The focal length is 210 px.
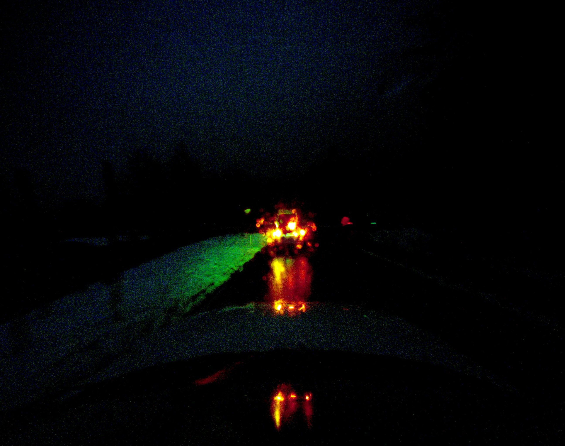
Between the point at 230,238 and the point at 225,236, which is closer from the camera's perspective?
the point at 230,238

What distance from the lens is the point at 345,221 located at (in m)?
30.7

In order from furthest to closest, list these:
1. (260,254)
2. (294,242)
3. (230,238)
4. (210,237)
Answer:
(210,237), (230,238), (294,242), (260,254)

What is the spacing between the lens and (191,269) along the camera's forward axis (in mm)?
5948

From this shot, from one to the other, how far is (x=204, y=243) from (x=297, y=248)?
5.96 m

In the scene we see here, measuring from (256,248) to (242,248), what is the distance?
2.39 feet

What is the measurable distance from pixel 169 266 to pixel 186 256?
1.71 meters

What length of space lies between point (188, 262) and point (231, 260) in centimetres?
143

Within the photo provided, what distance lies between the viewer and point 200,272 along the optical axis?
5738mm

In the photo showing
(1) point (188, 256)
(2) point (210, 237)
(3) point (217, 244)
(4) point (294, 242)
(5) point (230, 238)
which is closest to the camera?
(1) point (188, 256)

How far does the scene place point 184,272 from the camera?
222 inches

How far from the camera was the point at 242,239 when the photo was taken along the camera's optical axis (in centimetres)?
1519

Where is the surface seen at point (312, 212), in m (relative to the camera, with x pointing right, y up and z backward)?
(7.84, 2.71, -62.77)

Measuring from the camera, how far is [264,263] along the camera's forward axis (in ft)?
24.9

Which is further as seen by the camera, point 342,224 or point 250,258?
point 342,224

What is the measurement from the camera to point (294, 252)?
10.8 m

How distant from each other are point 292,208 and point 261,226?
5.90 m

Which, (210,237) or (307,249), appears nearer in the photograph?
(307,249)

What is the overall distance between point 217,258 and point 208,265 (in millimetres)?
1186

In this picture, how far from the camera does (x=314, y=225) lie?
46.8 meters

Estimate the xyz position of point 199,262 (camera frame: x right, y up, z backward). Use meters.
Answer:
(-2.82, -1.31, -6.90)

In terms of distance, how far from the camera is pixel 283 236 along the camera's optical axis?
11.2 m

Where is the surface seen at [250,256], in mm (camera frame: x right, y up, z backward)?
(-1495, -1447, -8845)
